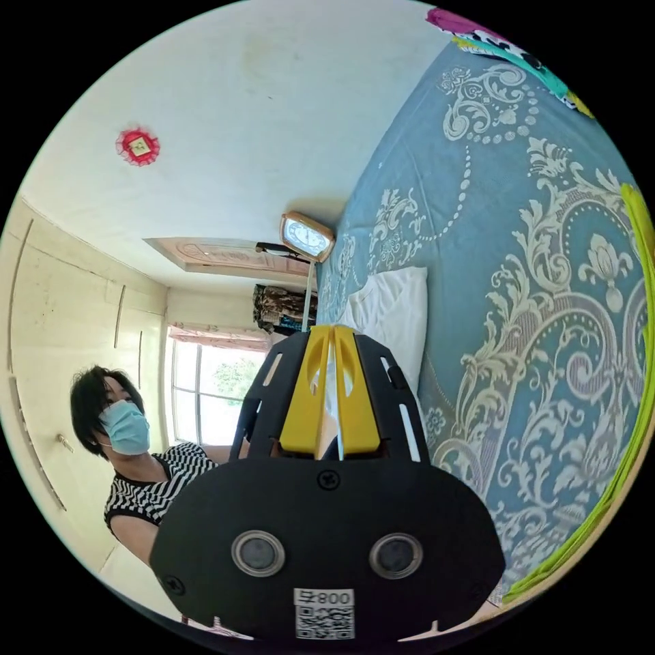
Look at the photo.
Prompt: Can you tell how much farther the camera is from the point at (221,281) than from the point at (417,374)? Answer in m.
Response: 2.46 meters

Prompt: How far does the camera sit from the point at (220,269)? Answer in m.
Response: 2.43 meters

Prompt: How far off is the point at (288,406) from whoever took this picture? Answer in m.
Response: 0.07 meters

